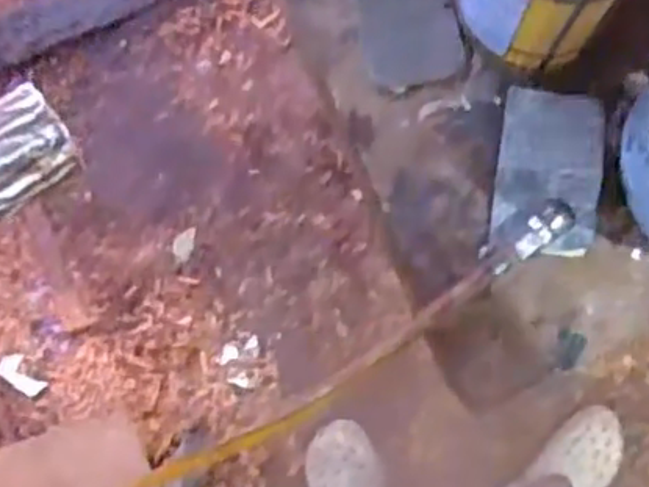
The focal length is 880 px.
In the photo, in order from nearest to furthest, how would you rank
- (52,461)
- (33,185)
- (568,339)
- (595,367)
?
(568,339) < (33,185) < (52,461) < (595,367)

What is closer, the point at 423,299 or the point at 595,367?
the point at 423,299

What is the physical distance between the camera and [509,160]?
58.3 cm

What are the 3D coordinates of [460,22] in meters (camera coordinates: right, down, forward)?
(0.095, -0.152, 0.599)

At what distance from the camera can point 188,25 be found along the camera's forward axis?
1350 millimetres

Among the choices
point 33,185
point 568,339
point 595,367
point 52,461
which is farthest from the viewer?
point 595,367

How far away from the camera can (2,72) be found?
1.333m

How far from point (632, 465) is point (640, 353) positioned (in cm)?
16.3

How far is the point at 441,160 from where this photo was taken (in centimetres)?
59.5

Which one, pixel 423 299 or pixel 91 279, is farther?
pixel 91 279

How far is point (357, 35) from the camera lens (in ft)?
2.007

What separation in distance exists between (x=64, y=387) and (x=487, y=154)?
35.52 inches

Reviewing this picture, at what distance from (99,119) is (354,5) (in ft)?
2.649

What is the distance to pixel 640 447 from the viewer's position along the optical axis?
123.3cm

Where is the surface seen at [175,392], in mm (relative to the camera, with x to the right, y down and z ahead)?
(-208, 213, 1298)

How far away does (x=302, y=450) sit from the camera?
1281mm

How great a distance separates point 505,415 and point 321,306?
1.017ft

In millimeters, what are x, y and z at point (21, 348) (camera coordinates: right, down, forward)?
(-427, 149, 1315)

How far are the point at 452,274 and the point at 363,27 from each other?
0.183 meters

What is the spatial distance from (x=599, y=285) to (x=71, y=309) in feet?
3.046

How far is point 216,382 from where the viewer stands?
1.305 metres

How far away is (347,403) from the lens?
1283 millimetres
